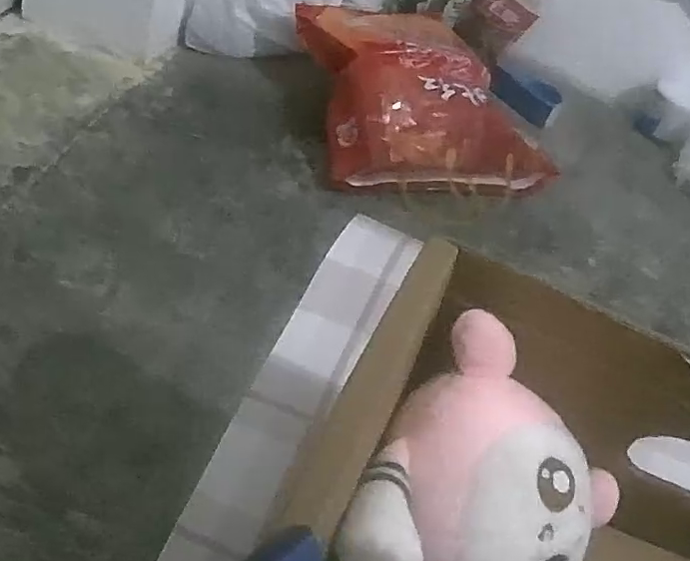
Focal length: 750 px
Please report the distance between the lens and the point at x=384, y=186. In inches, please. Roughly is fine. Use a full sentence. The range from the camera to the point at x=384, y=186 is 43 in.
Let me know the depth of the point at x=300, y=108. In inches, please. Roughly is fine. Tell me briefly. The point at x=300, y=108 is at a depth of 47 in.
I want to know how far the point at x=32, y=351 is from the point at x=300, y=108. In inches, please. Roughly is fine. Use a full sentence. A straight line from the point at x=32, y=351 to the point at x=300, y=108 would be 24 in long.
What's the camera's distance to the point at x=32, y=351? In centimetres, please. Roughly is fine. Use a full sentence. The distance between the lens and the point at x=32, y=351 is 78 cm.
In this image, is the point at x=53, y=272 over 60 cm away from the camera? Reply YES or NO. YES
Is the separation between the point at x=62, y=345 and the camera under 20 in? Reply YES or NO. NO
